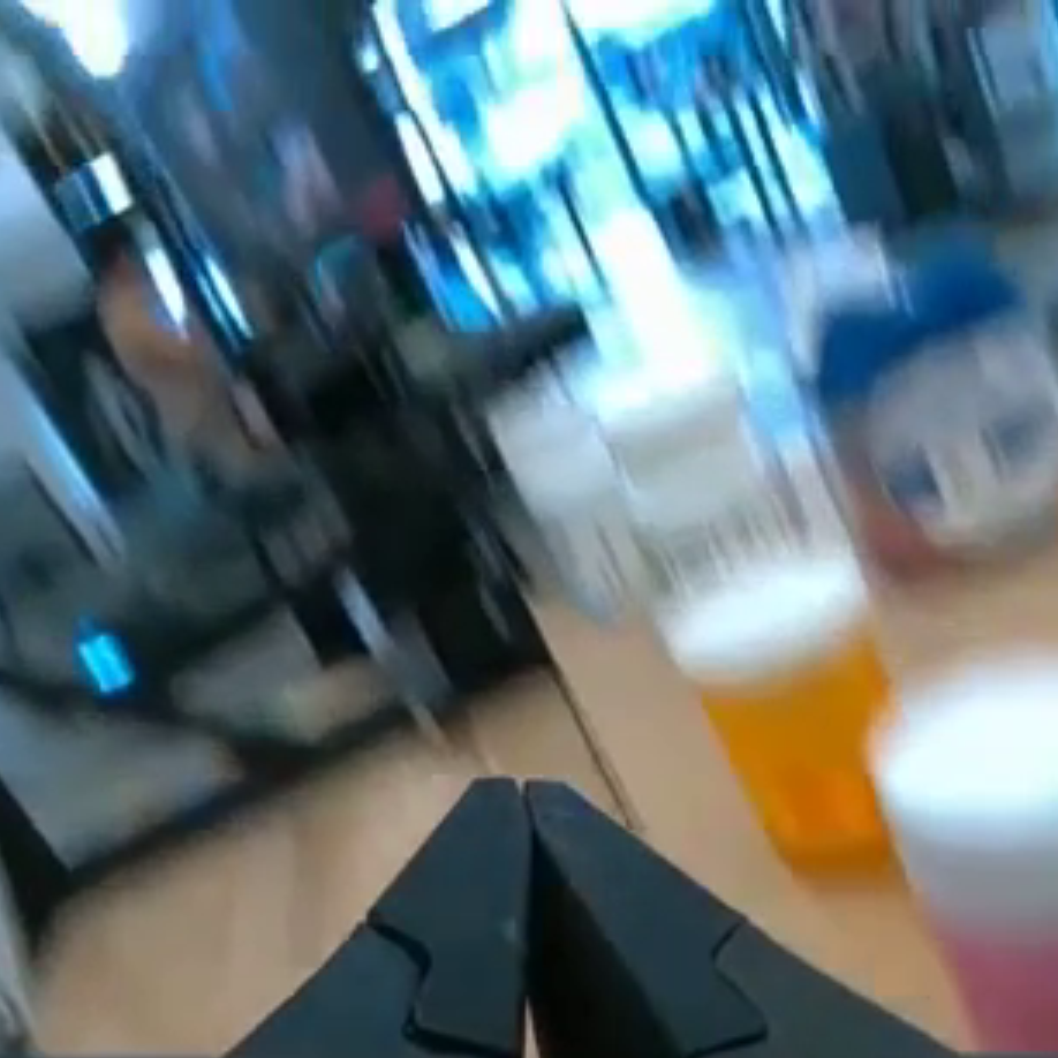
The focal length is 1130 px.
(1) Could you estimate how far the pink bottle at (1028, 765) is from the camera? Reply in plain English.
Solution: The distance between the lens and the pink bottle at (1028, 765) is 14.3 centimeters.
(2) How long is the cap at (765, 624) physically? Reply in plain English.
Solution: At full length, the cap at (765, 624) measures close to 4.3 centimeters.
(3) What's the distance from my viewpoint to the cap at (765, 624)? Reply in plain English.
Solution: The depth of the cap at (765, 624) is 23.2 centimeters.
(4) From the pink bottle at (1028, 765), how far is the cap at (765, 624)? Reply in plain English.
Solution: The distance separating the pink bottle at (1028, 765) and the cap at (765, 624) is roughly 9.1 centimeters.
